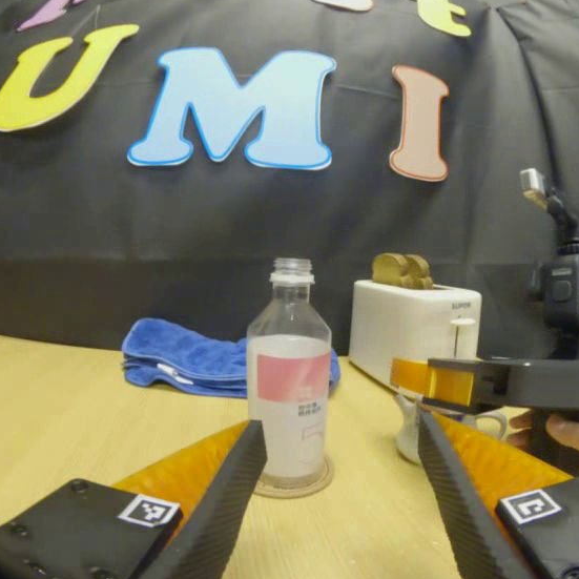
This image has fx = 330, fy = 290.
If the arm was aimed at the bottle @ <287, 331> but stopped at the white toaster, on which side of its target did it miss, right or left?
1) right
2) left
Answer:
1
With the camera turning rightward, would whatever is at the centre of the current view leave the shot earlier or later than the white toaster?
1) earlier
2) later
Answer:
1
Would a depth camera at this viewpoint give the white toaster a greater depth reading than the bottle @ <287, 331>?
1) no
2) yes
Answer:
2
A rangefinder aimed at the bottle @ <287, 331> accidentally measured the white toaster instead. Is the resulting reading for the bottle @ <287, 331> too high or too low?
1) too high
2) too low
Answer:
1
